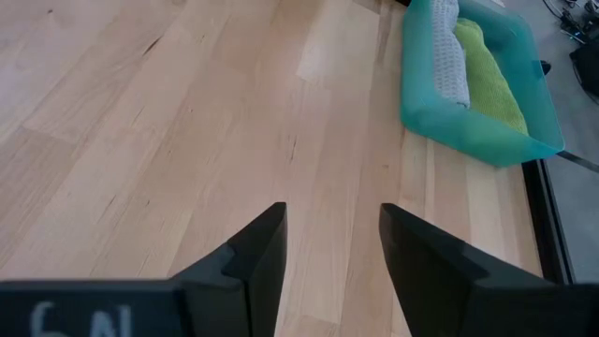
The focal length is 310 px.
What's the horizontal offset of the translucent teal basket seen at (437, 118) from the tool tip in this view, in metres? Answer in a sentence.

To be in line with the translucent teal basket seen at (437, 118), the fingertips should slide 0.153 metres to the right.

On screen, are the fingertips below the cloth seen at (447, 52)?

Yes.

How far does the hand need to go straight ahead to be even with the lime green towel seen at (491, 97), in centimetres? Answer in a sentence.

Ignoring sideways offset, the lime green towel seen at (491, 97) is ahead of the fingertips along the gripper's axis by 31.3 centimetres.

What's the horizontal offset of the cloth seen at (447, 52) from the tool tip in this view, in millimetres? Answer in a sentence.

The lateral move that lines the hand up with the cloth seen at (447, 52) is 170 millimetres to the right.

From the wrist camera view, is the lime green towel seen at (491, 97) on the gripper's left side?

no

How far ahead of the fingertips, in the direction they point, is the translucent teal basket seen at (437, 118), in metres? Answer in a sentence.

Only counting the approach direction, the translucent teal basket seen at (437, 118) is forward of the fingertip plane by 0.261 metres.

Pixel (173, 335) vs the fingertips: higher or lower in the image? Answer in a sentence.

Pixel (173, 335) is lower in the image.

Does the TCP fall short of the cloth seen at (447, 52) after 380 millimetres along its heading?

no

